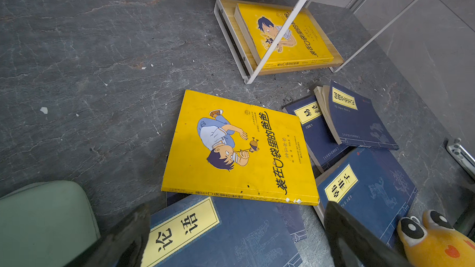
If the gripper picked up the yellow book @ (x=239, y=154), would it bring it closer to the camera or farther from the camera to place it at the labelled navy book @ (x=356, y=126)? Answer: Farther
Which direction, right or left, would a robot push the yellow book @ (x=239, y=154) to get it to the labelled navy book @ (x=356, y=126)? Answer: Right
